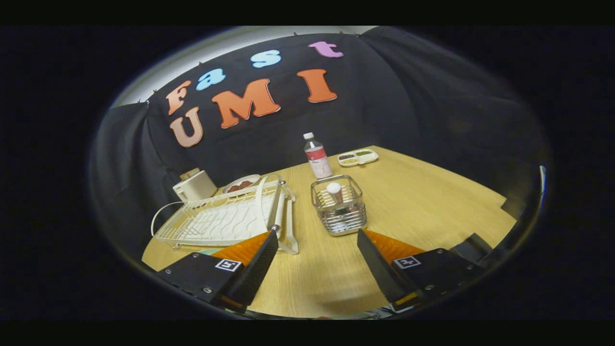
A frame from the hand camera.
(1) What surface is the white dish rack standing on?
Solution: A light wooden table
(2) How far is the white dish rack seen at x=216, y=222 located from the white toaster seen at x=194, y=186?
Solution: roughly 31.1 cm
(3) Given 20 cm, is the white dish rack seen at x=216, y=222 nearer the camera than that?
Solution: nope
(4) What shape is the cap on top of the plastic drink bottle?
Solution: The cap is round, like a short cylinder.
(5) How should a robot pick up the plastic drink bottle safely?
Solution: Grip it gently around the middle and keep it upright so it isn't crushed or tipped over.
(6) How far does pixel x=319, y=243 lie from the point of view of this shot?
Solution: roughly 25.0 cm
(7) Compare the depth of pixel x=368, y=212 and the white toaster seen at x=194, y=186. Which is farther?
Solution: the white toaster seen at x=194, y=186
